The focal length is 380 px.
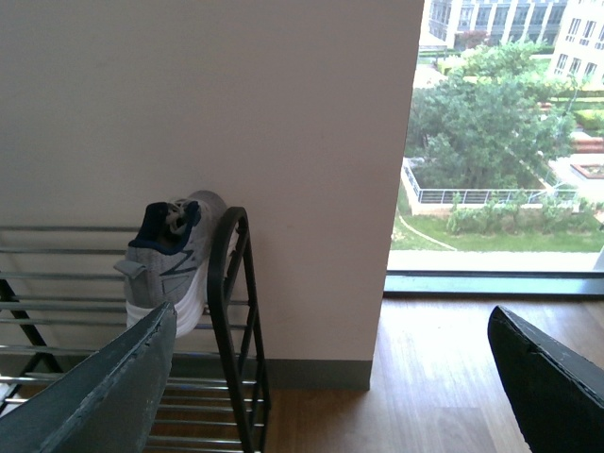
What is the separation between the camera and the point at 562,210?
1063mm

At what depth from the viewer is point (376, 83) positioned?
0.50 metres

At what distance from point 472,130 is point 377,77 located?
50.9cm

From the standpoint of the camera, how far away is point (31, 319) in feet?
2.29

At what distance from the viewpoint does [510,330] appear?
0.09 metres

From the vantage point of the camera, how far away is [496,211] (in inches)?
41.73

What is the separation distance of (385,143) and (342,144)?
0.208ft

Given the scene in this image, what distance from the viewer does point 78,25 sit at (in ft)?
1.51

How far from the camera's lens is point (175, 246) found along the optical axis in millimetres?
423

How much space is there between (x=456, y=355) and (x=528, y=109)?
0.65 m

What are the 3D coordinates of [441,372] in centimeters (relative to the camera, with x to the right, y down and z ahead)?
(36.0, 36.6, 96.8)

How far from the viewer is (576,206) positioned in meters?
1.05

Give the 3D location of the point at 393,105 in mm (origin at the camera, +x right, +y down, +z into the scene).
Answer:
(126, -174, 518)

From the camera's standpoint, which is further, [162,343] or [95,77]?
[95,77]

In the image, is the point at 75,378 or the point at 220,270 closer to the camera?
the point at 75,378

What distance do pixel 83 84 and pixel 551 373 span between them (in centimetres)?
59.1
